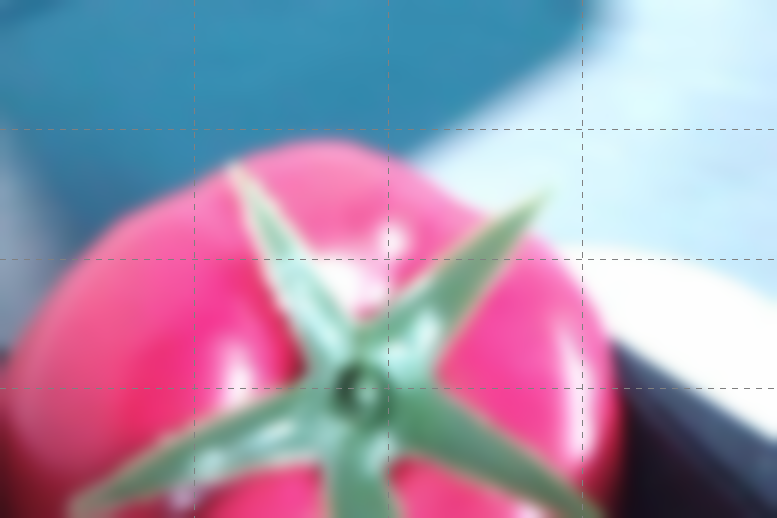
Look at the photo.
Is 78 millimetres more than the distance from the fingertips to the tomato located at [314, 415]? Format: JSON {"result": true}
